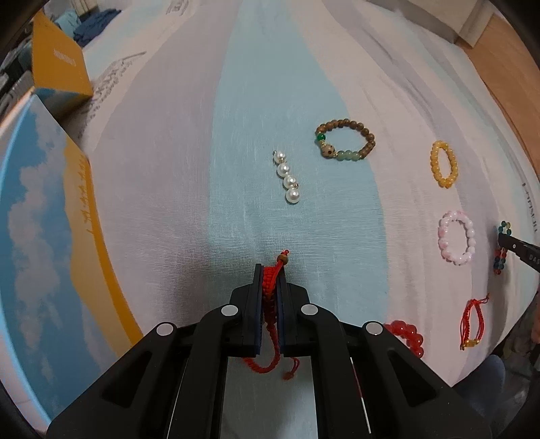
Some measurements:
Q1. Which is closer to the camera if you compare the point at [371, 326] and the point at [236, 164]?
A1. point at [371, 326]

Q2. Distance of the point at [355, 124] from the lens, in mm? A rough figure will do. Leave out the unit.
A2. 186

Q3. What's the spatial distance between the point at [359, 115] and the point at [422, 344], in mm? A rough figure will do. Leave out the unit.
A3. 255

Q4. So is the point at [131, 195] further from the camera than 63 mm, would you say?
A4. yes

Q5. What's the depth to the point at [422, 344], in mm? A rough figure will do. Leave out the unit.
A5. 132

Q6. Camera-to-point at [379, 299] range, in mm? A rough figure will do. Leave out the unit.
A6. 145

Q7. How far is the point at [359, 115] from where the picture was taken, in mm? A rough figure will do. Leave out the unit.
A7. 203

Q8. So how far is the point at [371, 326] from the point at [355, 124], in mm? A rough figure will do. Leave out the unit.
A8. 194

